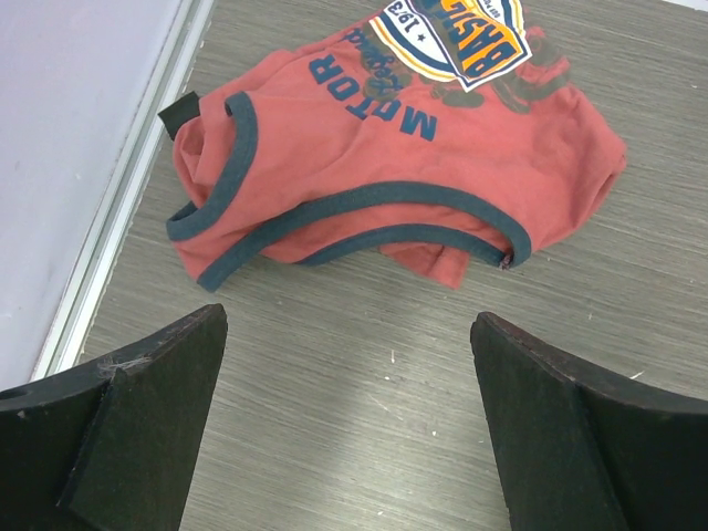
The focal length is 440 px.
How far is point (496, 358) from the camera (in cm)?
12.5
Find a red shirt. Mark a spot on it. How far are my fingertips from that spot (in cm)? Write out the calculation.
Where the fingertips would meet: at (347, 316), depth ≈ 14.9 cm
Red shirt: at (376, 166), depth ≈ 31.6 cm
Forward = object depth - fingertip depth = 31.6 - 14.9 = 16.7 cm
Right of the fingertips ≈ 1.8 cm
Down from the fingertips ≈ -9.0 cm
Total distance = √(forward² + right² + down²) = √(16.7² + 1.8² + (-9.0)²) = 19.1 cm
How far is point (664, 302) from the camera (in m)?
0.34
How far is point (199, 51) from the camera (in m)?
0.39
